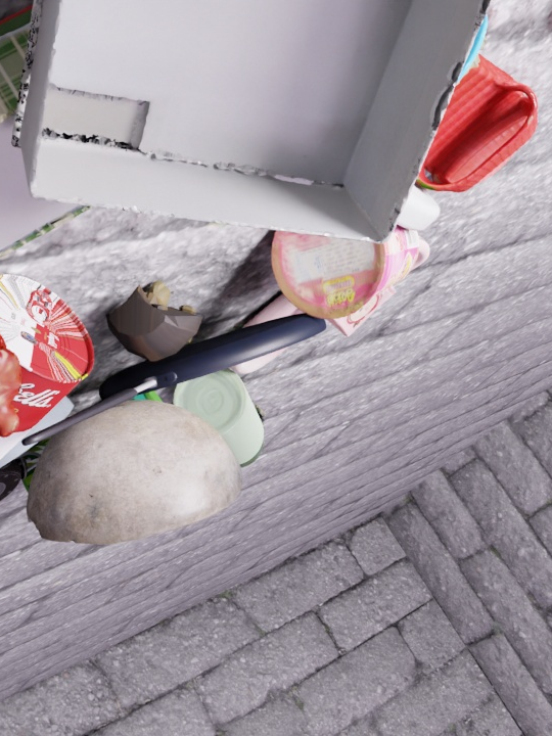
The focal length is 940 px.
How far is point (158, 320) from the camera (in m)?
0.698
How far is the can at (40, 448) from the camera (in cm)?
89.0
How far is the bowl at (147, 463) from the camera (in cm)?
75.4
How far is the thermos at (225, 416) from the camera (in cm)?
104.0
